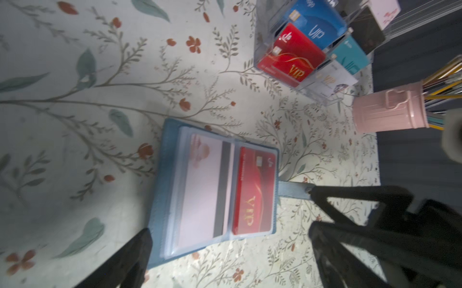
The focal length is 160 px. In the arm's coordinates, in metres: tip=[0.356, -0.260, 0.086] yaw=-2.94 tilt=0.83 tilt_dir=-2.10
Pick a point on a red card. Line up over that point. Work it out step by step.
Red card: at (252, 220)
Spot straight below the gripper: (191, 214)
Error right in the picture ≈ 0.075 m
Error up in the picture ≈ -0.019 m
Picture right, in the arm's axes = (cos(yaw), sin(yaw)) = (cos(-2.94), sin(-2.94)) = (-0.980, -0.200)
Picture up, in the arm's axes = (-sin(yaw), cos(yaw)) = (0.200, -0.980)
Move = error right × picture right + error up × picture up = 0.075 × (-0.980, -0.200) + (-0.019) × (0.200, -0.980) = (-0.077, 0.004) m
New position = tip + move = (0.356, -0.260) + (-0.077, 0.004) = (0.279, -0.256) m
Distance to move = √((-0.077)² + 0.004²) = 0.077 m
Lined up to begin with (within 0.02 m)? 0.077 ≥ 0.02, so no
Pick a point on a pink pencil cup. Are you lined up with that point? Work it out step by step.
Pink pencil cup: at (387, 110)
Spot straight below the gripper: (191, 214)
Error right in the picture ≈ 0.416 m
Error up in the picture ≈ 0.147 m
Picture right, in the arm's axes = (cos(yaw), sin(yaw)) = (cos(-2.94), sin(-2.94)) = (-0.980, -0.200)
Picture up, in the arm's axes = (-sin(yaw), cos(yaw)) = (0.200, -0.980)
Move = error right × picture right + error up × picture up = 0.416 × (-0.980, -0.200) + 0.147 × (0.200, -0.980) = (-0.378, -0.227) m
New position = tip + move = (0.356, -0.260) + (-0.378, -0.227) = (-0.022, -0.487) m
Distance to move = √((-0.378)² + (-0.227)²) = 0.441 m
Lined up (within 0.02 m)? 0.441 ≥ 0.02, so no
